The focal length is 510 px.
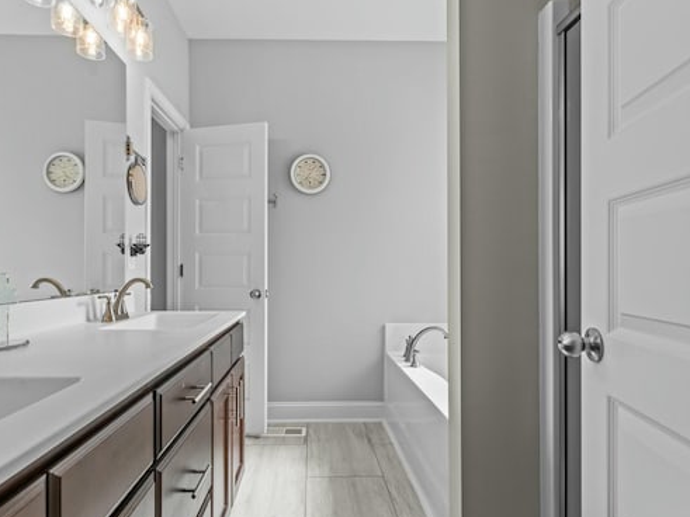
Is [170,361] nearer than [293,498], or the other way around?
[170,361]

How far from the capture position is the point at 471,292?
1.75m

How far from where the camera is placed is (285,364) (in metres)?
3.68

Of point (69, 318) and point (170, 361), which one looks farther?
point (69, 318)

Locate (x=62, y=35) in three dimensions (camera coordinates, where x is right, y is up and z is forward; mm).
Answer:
(-994, 784, 1743)

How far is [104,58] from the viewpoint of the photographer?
2070 mm

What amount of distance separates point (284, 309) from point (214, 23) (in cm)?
204

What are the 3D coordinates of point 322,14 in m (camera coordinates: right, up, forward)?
(-0.15, 1.61, 3.36)

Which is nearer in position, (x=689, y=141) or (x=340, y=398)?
(x=689, y=141)

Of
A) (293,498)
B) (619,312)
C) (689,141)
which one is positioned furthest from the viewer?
(293,498)

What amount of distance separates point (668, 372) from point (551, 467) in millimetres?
891

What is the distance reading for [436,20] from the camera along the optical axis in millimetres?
3481

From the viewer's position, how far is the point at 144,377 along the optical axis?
988 millimetres

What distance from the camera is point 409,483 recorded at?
8.54ft

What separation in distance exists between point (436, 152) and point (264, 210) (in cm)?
135

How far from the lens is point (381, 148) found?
3732 millimetres

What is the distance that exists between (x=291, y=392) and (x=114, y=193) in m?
2.06

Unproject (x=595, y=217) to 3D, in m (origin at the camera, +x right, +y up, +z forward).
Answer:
(0.55, 0.09, 1.15)

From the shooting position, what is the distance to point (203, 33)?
3.53m

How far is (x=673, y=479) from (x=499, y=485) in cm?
96

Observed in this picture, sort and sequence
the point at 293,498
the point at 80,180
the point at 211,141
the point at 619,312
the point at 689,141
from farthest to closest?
the point at 211,141
the point at 293,498
the point at 80,180
the point at 619,312
the point at 689,141

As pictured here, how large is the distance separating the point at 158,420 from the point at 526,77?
1.55 meters

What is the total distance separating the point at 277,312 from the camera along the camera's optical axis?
145 inches
